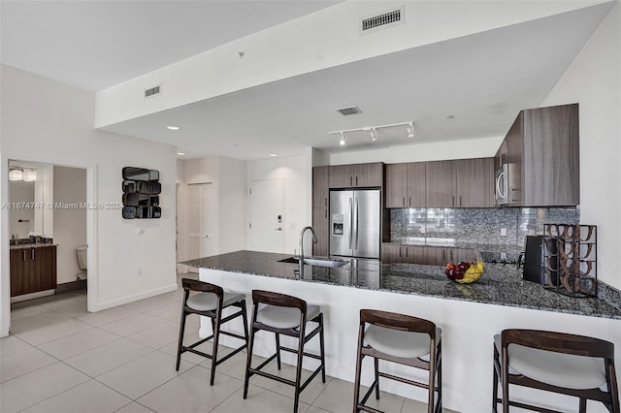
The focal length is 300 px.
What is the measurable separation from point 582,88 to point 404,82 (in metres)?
1.21

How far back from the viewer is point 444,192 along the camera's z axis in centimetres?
471

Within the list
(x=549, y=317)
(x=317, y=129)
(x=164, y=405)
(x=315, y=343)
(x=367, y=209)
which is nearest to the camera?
(x=549, y=317)

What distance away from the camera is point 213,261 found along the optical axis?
3162 mm

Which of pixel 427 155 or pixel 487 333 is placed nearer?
pixel 487 333

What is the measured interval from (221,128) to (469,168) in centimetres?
367

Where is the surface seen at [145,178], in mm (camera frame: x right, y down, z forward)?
(-2559, -428, 4660)

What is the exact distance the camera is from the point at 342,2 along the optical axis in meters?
2.19

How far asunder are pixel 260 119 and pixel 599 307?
341 cm

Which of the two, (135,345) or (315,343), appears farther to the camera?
(135,345)

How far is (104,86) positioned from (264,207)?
3503mm

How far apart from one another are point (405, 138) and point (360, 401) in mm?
3702

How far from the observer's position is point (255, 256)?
3.47 meters

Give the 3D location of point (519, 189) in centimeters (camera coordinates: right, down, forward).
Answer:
(158, -13, 228)

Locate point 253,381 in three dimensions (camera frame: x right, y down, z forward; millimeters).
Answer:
(-469, 1447, 2490)

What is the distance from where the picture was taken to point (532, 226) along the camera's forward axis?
14.2 ft

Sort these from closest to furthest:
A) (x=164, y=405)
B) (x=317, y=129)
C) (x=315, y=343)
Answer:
(x=164, y=405) < (x=315, y=343) < (x=317, y=129)

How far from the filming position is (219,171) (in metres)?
6.14

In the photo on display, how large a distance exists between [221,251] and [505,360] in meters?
5.40

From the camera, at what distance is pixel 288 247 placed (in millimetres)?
6172

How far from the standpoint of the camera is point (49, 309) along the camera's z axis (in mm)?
4176

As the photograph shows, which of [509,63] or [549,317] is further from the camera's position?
[509,63]

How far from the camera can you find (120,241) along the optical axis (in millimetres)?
4402
